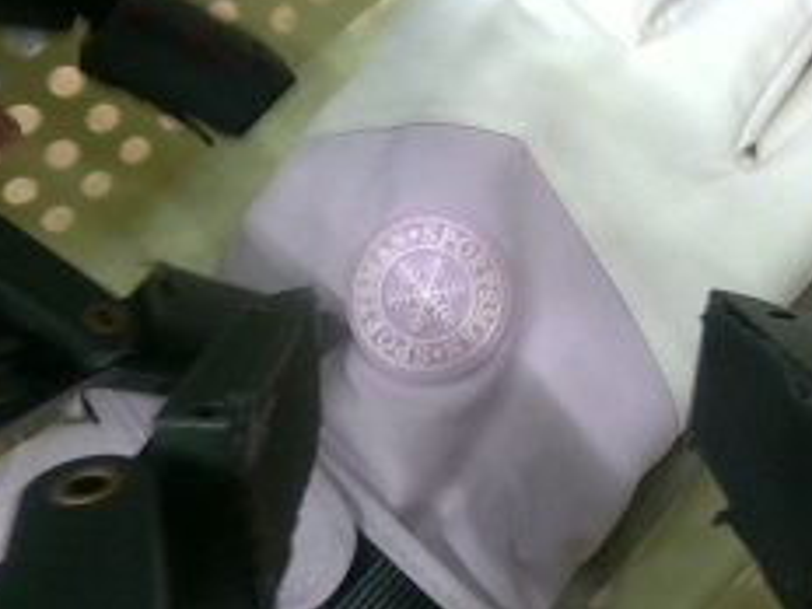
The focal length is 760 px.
**Question:** Assuming the glove near (600, 148) stays put, should the round embossed badge near (432, 295) be carried down or up in the picture to reach it?
**Answer:** up

**Question:** Is a finger opening of 40 mm wide enough for the round embossed badge near (432, 295)?
**Answer:** yes

**Question:** left or right: which way does the glove near (600, 148) go to reach the round embossed badge near (432, 295)?
**Answer:** left

